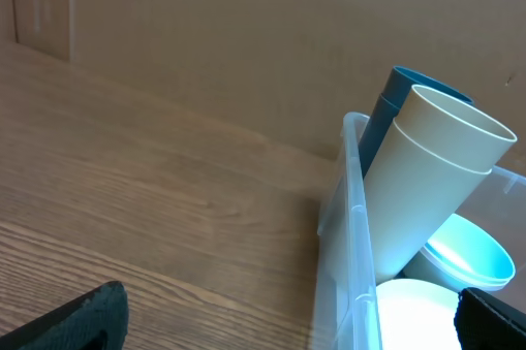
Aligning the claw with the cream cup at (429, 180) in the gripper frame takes 11 centimetres to the right and 4 centimetres down.
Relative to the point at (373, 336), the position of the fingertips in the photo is higher.
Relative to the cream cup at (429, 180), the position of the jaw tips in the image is lower.
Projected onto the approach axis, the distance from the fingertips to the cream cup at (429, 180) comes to 17 centimetres.
